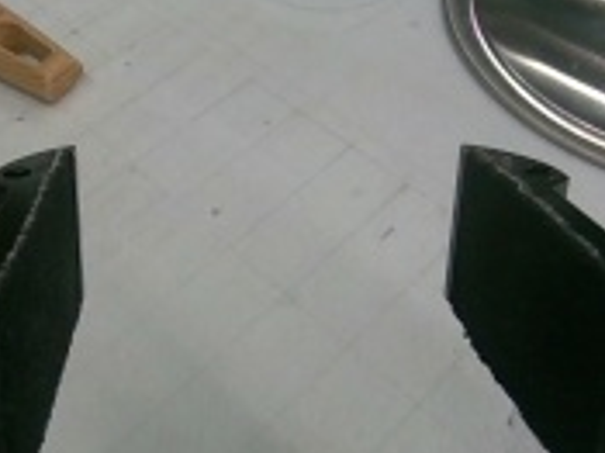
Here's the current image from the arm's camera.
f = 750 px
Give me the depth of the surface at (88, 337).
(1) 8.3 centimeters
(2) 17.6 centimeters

(2) 17.6 centimeters

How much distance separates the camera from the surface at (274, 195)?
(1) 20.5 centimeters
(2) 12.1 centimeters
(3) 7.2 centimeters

(1) 20.5 centimeters

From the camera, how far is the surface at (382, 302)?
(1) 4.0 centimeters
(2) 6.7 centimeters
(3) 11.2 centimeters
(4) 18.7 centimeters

(4) 18.7 centimeters

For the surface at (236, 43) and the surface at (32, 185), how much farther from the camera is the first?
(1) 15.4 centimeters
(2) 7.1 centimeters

(1) 15.4 centimeters

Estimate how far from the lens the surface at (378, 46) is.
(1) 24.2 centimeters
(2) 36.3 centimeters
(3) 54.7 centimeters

(1) 24.2 centimeters

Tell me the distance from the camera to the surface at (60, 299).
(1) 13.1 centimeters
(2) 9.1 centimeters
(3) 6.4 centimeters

(2) 9.1 centimeters

